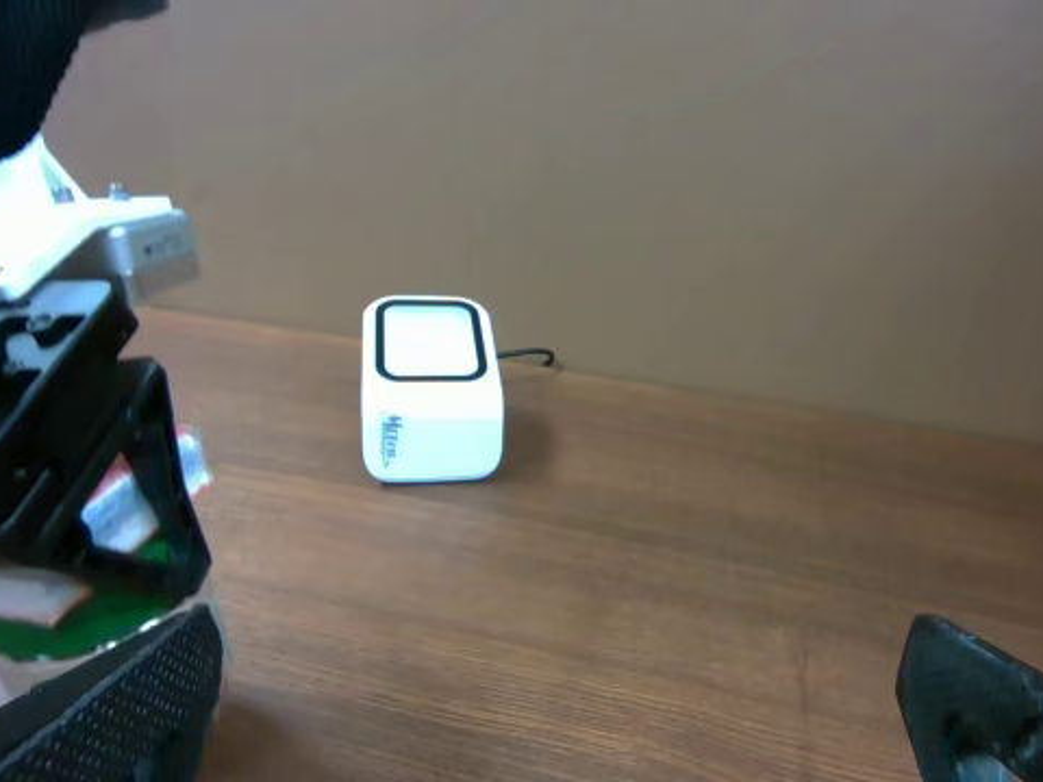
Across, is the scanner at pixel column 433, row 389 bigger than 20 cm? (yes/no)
no

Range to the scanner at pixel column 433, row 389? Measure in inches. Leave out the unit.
17.6

